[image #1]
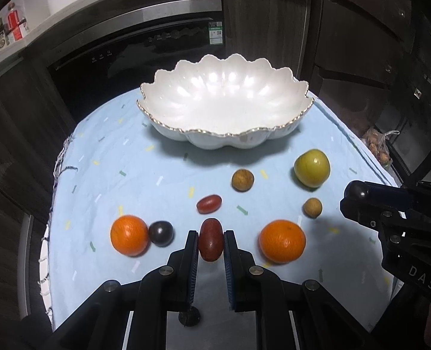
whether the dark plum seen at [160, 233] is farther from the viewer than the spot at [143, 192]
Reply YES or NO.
NO
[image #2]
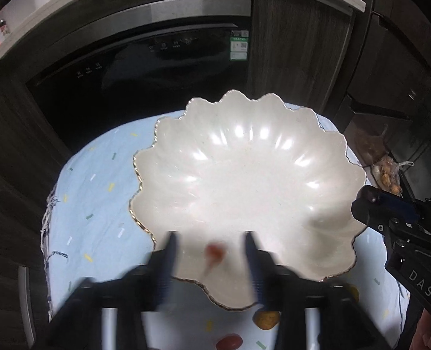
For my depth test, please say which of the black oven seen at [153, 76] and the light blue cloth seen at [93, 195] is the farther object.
The black oven is deeper.
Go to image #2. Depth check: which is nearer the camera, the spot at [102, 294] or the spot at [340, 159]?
Going with the spot at [102, 294].
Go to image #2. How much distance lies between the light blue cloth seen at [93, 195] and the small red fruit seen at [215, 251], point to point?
203mm
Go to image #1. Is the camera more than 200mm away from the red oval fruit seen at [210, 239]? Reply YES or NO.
NO
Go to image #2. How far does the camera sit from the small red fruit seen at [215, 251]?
Roughly 191mm.
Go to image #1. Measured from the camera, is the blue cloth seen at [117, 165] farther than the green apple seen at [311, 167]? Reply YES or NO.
YES
